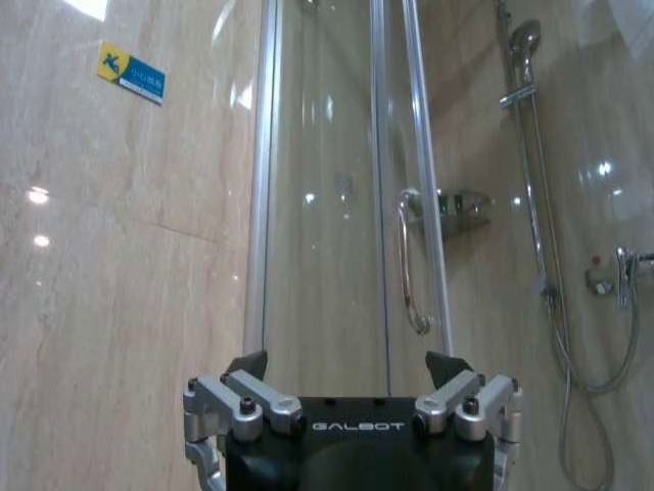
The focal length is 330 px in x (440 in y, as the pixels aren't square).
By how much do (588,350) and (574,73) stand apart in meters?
0.705

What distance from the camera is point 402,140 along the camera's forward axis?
1.809 ft

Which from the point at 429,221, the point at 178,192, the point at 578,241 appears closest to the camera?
the point at 429,221

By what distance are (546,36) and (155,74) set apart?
132.5 cm

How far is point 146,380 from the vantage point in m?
0.612

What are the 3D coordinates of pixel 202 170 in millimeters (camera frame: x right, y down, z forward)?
(-294, -138, 765)

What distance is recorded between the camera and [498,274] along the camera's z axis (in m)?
1.205

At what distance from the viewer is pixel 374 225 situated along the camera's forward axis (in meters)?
0.547

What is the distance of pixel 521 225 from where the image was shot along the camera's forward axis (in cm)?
117.1

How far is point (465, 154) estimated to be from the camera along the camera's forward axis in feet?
4.584

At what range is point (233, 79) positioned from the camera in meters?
0.870

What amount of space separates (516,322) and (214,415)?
1206 mm

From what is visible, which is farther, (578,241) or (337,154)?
(578,241)

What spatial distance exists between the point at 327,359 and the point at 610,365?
0.873 m

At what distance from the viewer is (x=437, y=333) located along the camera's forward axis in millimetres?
460

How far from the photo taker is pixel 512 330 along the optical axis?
3.721 feet

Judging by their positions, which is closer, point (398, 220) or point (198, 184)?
point (398, 220)

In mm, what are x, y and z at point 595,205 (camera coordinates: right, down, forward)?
(815, -104, 1015)

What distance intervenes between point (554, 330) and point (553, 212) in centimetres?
29.4

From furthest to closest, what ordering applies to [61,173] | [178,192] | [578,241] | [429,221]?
[578,241] → [178,192] → [61,173] → [429,221]

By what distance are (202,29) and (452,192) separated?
0.995 m

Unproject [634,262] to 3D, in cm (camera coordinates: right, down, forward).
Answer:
(83.9, 2.6, 91.2)
